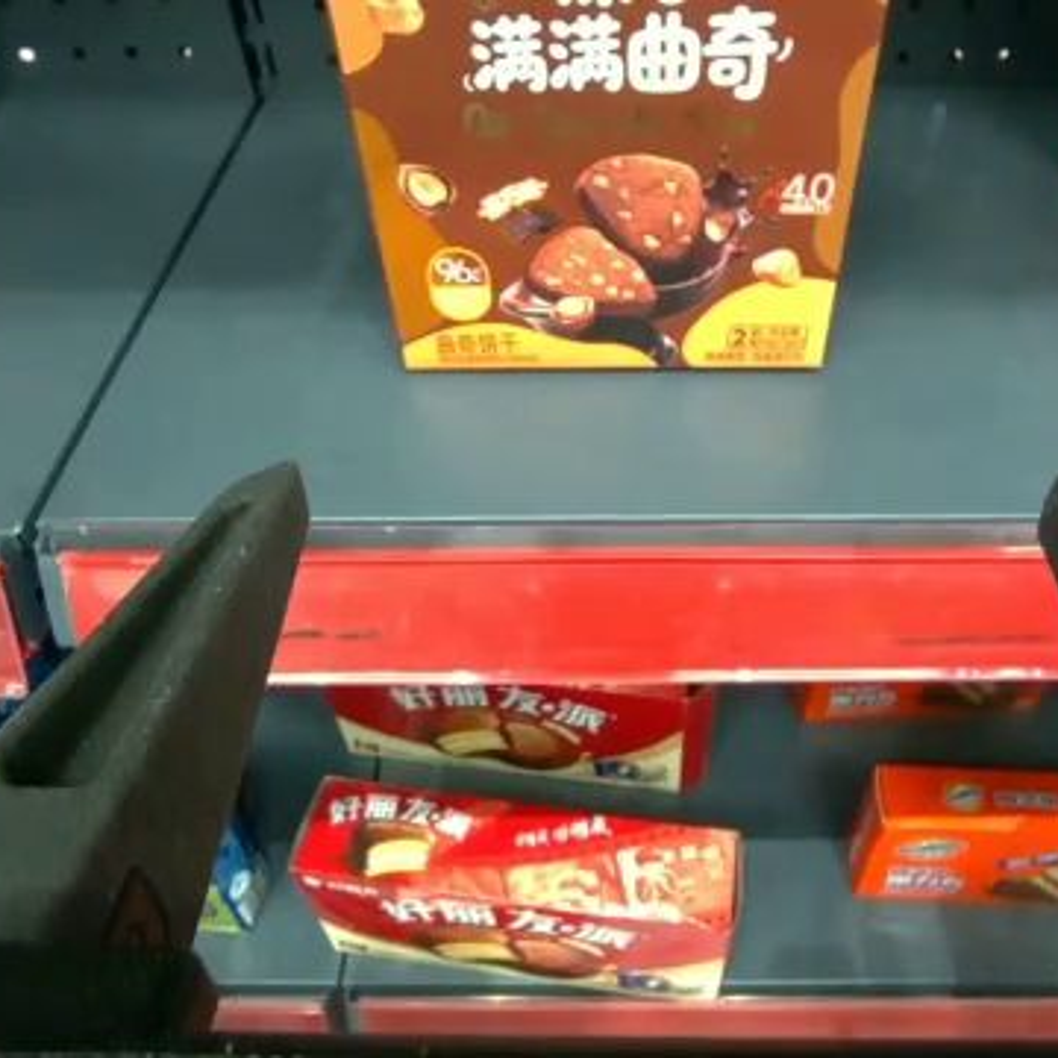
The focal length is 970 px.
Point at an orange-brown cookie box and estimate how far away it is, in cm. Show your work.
Location: (615, 177)
Edge pixels: (365, 185), (853, 185)
Size in the image = 853 − 365 = 488 px
Actual size ≈ 13.5 cm
Depth = focal length × actual size / size in the image = 970 × 13.5 / 488 = 26.8 cm
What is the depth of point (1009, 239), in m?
0.371
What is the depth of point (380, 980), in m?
0.597
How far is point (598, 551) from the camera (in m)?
0.269
